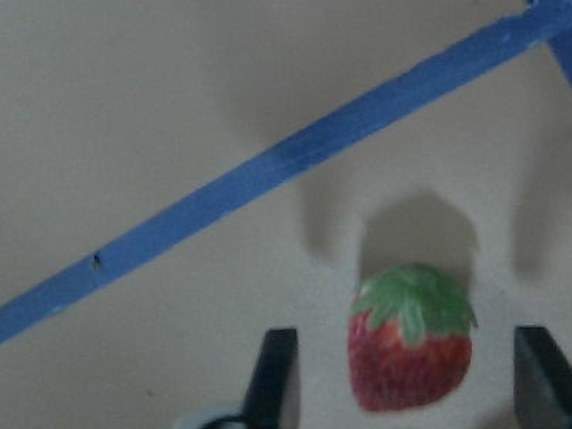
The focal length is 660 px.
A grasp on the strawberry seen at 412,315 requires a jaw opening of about 3 cm.
